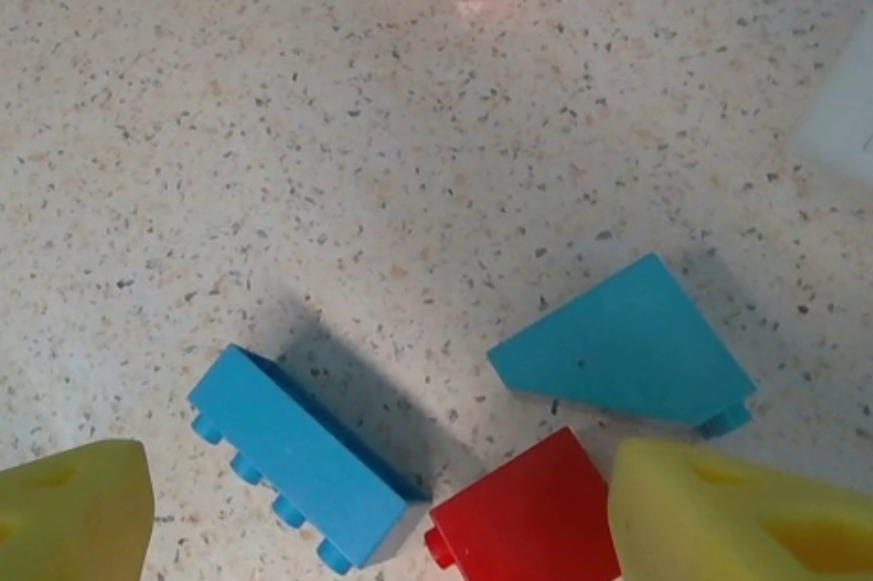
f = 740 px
To widen the gripper's gap from the red lego at (x=525, y=538), is a move to the left or to the right needed?

left

Given the blue lego at (x=333, y=486), is the red lego at (x=525, y=538) left or right of it in the image?

right

